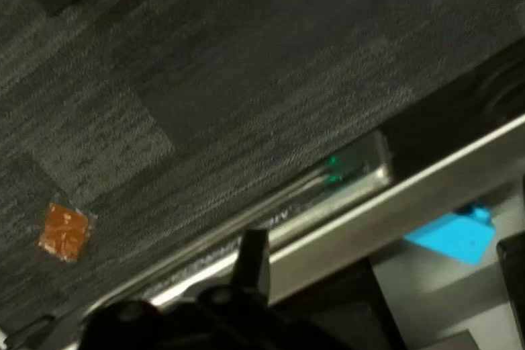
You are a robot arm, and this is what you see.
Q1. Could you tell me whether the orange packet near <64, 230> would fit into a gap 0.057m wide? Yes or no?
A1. No

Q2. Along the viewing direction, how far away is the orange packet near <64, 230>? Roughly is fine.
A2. 1.3m

